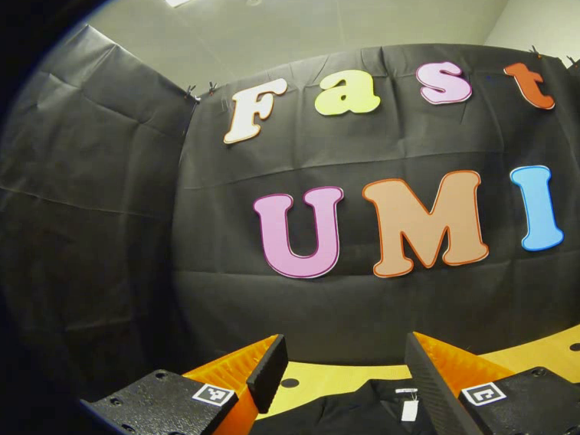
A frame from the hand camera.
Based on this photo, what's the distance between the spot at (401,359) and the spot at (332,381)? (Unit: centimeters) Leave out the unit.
21.4
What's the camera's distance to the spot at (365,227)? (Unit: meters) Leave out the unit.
0.612
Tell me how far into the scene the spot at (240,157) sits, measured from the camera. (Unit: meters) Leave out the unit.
0.857
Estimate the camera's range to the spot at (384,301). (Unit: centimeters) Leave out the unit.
56.8
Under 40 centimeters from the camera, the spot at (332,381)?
no
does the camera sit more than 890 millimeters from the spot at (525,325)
no
